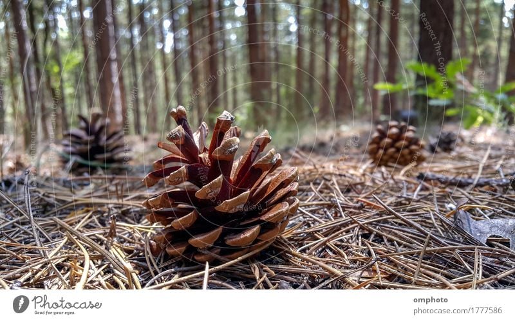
- I'd like the distance from the camera to the green leaf at pixel (390, 87). (Unit: m)
- Around 0.667 meters.
- What is the distance between the green leaf at pixel (390, 87) and the spot at pixel (87, 143), measured point to point, in m?
- Around 0.444 meters.
- camera to the spot at pixel (31, 274) distance pls
(Unit: m)
- Around 0.221 meters.
- Checking: how far is the spot at pixel (403, 237) from my camera right now, in m?
- Around 0.246 meters.
- i need the depth for the spot at pixel (0, 262)
(Unit: m)
- Around 0.231 meters.
- How far is the spot at pixel (87, 143) from where the picture was taken, in m?
- Around 0.525 meters.
- How distant is the spot at pixel (0, 262) from the spot at pixel (403, 237), in m?
- Around 0.220 meters.
